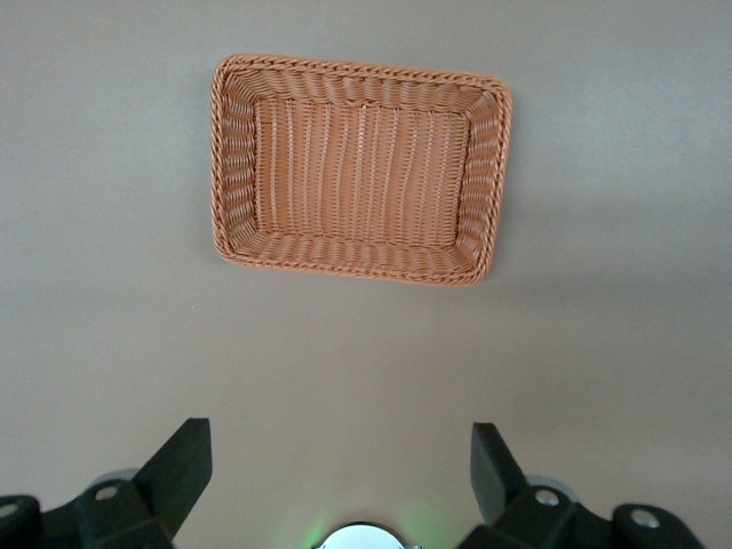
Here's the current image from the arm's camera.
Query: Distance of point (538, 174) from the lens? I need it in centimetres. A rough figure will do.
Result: About 57 centimetres.
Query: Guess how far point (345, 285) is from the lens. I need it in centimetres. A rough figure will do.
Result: Point (345, 285) sits about 62 centimetres away.
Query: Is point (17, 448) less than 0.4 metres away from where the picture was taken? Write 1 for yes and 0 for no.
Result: 0
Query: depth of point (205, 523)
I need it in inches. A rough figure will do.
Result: Maybe 29 inches.
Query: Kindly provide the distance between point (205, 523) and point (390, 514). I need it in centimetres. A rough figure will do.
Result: Estimated: 31 centimetres.
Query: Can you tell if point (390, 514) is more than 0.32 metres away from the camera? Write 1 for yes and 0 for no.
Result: 1
